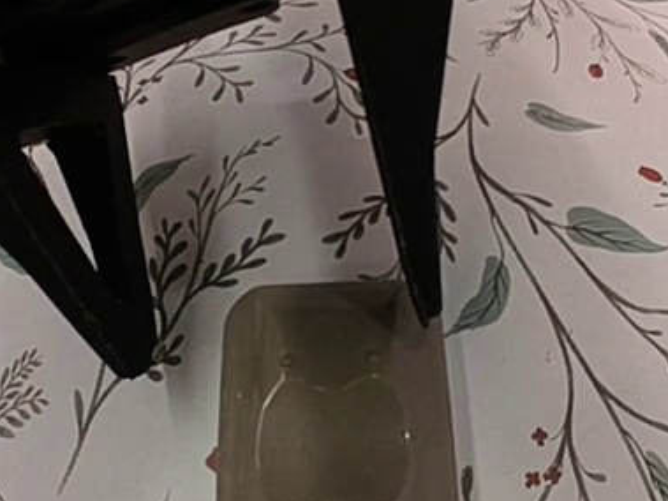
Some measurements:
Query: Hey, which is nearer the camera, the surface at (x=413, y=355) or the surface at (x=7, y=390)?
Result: The surface at (x=413, y=355)
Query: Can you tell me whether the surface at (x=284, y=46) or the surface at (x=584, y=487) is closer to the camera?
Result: The surface at (x=584, y=487)
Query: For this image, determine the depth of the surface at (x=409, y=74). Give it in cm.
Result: Roughly 9.0 centimetres
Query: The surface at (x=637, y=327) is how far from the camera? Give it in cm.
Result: Roughly 14.2 centimetres
